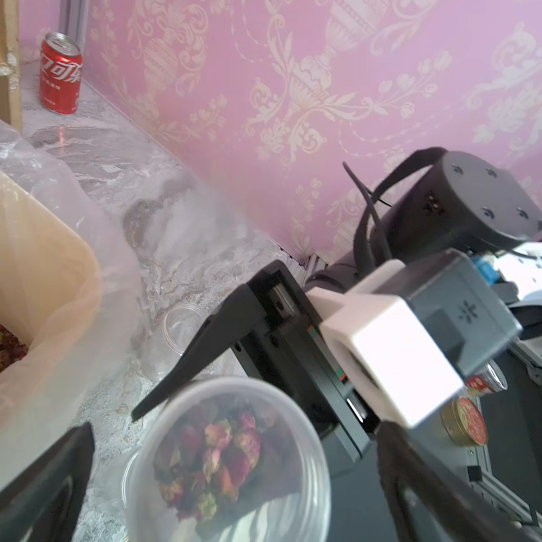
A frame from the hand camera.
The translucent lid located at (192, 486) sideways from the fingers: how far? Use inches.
left: 0.5 in
